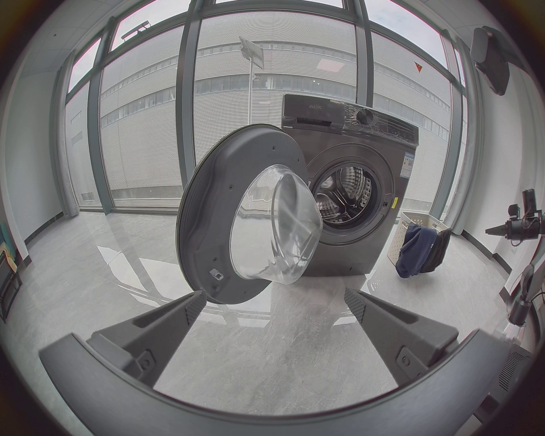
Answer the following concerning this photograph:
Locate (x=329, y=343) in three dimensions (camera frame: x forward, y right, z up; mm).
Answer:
(459, 231, -509)

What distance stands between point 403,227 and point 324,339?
834mm

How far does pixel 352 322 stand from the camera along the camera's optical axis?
529mm

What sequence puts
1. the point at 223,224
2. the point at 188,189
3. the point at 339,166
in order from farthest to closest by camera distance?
the point at 339,166, the point at 223,224, the point at 188,189

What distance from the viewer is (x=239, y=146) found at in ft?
0.687

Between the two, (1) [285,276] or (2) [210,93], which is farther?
(2) [210,93]

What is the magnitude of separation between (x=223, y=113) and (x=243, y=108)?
175 mm

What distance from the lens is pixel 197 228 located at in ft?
0.665

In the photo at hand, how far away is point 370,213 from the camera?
59.6cm

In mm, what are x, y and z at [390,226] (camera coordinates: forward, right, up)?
(610, 587, -44)

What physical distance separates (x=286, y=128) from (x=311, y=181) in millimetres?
216

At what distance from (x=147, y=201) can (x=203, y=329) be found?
62.21 inches

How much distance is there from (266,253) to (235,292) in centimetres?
13.9

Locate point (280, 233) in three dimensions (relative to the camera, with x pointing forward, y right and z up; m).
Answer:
(0.250, 0.014, -0.027)

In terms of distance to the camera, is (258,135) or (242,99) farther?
(242,99)

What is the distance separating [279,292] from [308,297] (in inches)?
5.76

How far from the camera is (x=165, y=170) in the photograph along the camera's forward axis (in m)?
1.218

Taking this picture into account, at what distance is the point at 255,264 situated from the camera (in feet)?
0.879

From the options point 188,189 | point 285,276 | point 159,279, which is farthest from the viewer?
point 159,279

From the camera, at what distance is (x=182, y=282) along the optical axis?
27.12 inches

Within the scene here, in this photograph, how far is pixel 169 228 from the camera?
1155 mm

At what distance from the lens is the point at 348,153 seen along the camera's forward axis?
0.485 meters

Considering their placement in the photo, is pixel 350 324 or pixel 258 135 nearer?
pixel 258 135
